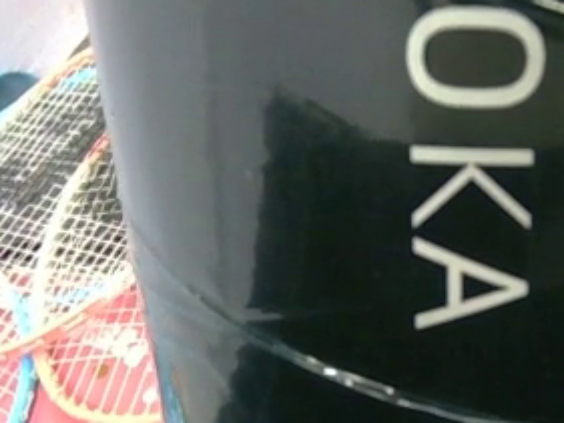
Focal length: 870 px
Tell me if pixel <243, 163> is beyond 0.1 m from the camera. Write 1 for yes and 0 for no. 0
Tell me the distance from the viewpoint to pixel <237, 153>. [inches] Approximately 2.6 in.
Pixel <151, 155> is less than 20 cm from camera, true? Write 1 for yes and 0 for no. 1
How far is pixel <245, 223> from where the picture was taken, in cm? 6.7 cm from the camera.
